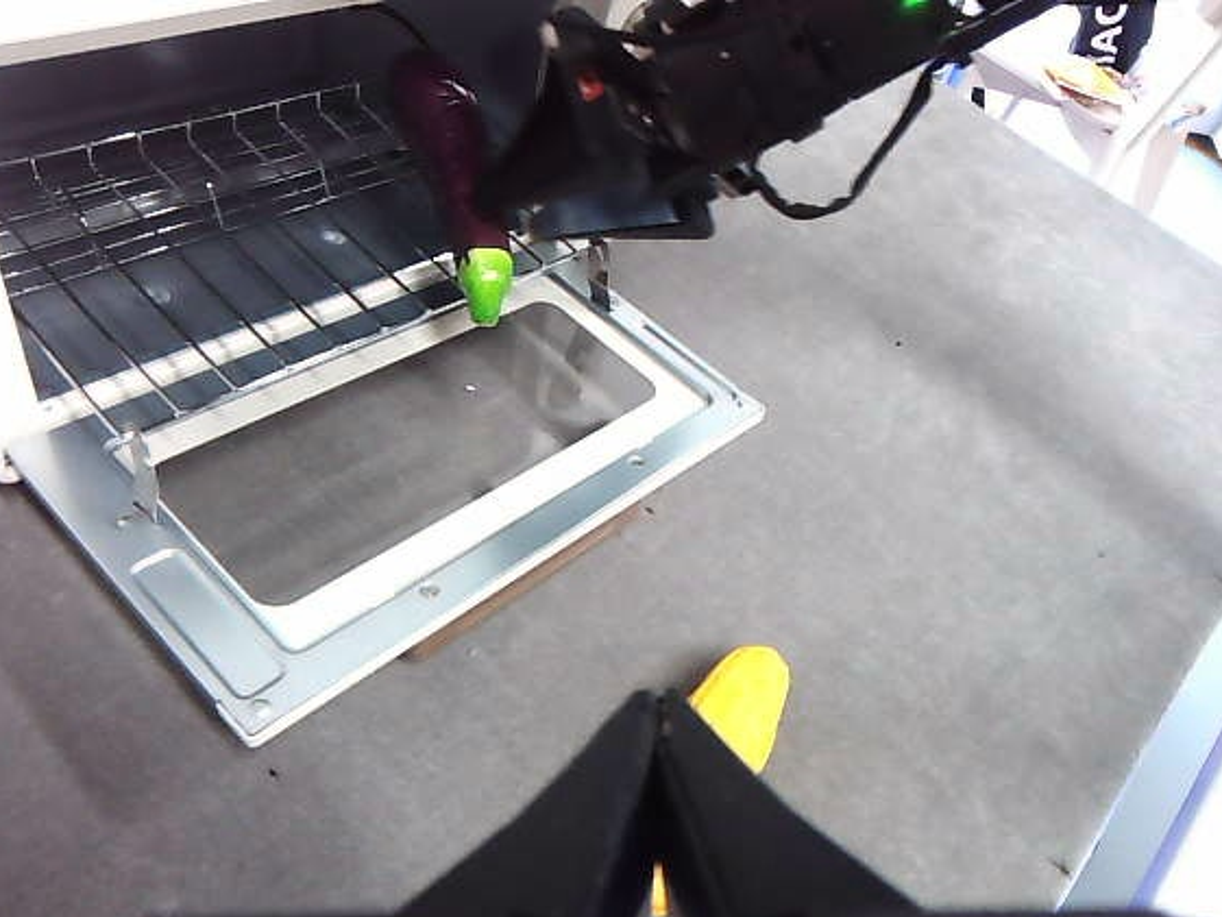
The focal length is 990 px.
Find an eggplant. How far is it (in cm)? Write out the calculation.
Pixel: (432, 99)
Edge pixels: (412, 51), (506, 290)
Size in pixels = √((506 − 412)² + (290 − 51)²) = 257 px
Physical size ≈ 11.4 cm
Depth = focal length × physical size / size in pixels = 990 × 11.4 / 257 = 43.9 cm
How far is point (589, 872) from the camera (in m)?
0.084
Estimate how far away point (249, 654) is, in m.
0.349
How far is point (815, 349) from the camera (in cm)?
62.4
